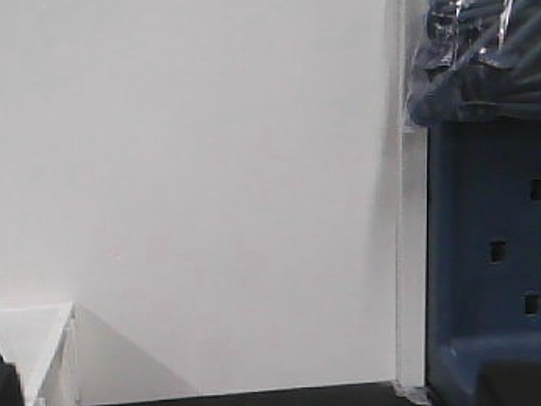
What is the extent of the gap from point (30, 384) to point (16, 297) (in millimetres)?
153

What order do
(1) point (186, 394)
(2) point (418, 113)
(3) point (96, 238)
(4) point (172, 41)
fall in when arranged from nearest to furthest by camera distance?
(2) point (418, 113) → (4) point (172, 41) → (3) point (96, 238) → (1) point (186, 394)

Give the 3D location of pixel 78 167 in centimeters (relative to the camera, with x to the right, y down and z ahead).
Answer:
(-17.2, -3.2, 68.8)

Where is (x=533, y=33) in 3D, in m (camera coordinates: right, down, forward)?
(0.201, -0.130, 0.601)

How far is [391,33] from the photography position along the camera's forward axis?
0.68 metres

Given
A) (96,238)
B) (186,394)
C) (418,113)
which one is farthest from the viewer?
(186,394)

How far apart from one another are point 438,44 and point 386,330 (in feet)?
0.96

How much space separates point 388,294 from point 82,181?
0.31 metres

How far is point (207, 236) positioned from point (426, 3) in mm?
280

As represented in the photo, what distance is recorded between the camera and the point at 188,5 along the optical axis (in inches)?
25.91

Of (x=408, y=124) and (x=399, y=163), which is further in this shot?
(x=399, y=163)

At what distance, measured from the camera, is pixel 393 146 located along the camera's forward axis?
70.8cm

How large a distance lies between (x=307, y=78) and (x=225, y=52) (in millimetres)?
75

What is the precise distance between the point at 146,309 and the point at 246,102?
8.68 inches

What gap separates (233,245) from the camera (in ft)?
2.37

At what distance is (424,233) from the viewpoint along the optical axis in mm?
717

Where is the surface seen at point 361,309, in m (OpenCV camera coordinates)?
(0.089, 0.104, 0.752)

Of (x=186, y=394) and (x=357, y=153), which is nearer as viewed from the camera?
(x=357, y=153)

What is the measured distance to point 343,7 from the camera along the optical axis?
0.67 m

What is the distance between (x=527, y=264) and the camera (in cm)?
71.8

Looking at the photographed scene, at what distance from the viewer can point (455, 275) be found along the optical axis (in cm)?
71.5

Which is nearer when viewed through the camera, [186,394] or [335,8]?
[335,8]

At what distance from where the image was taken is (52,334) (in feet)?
2.16
